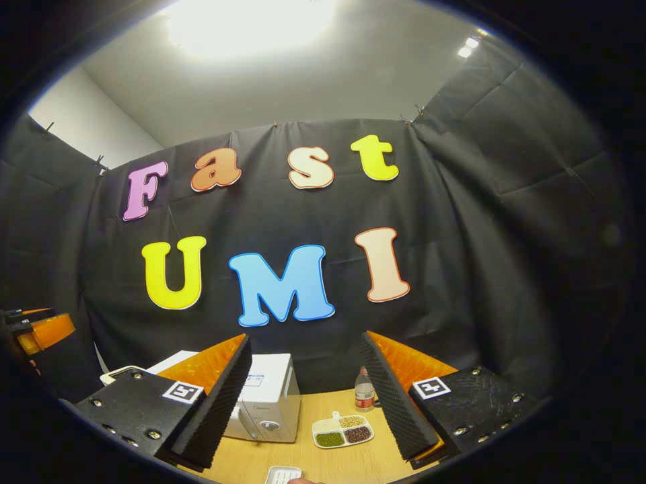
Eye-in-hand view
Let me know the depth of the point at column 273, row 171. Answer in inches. 32.4in.
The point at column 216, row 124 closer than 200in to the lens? Yes.
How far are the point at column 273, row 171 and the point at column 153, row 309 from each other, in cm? 82.0cm.
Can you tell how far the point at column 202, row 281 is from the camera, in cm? 68.6cm.
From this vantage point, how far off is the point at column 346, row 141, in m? 0.906m.
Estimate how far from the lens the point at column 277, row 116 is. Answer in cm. 190.9cm.
